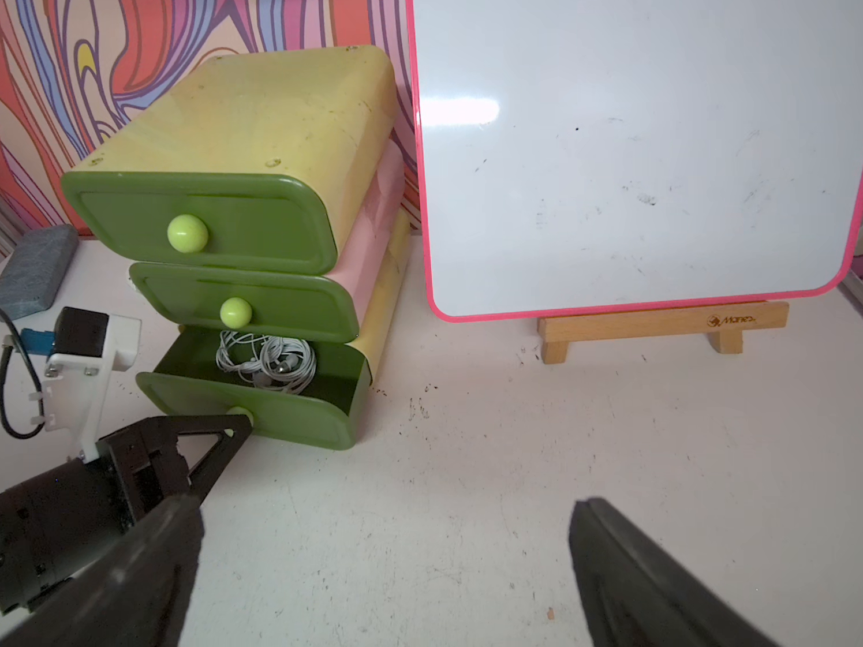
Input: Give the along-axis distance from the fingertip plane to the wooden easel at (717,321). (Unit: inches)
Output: 8.8
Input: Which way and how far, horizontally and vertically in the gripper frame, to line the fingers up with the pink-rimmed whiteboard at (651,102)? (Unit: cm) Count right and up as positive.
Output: 20.0, 8.2
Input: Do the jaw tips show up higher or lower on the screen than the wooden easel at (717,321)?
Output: lower
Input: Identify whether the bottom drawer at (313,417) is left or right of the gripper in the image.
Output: left
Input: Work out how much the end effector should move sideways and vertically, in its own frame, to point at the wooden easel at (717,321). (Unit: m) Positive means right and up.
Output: 0.272, -0.073
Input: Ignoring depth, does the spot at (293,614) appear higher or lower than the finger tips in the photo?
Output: lower
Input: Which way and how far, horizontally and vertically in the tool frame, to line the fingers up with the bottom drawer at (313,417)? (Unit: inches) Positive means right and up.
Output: -2.5, -5.0
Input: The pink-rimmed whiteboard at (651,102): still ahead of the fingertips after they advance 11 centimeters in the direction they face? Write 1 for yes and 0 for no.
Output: 1
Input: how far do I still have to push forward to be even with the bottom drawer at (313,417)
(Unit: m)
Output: 0.173
